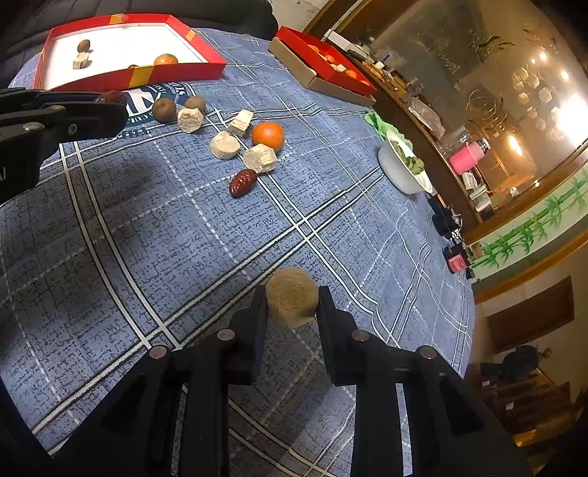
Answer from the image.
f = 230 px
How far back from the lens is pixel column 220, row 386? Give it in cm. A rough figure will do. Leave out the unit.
5

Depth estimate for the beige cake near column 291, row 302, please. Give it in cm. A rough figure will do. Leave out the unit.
10

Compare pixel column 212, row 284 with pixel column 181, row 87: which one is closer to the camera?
pixel column 212, row 284

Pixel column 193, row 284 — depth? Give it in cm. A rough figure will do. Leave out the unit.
13

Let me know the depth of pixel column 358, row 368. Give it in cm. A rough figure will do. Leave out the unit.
7

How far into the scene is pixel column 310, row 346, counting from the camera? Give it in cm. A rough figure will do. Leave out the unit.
16

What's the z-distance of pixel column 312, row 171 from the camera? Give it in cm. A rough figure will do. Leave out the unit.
26

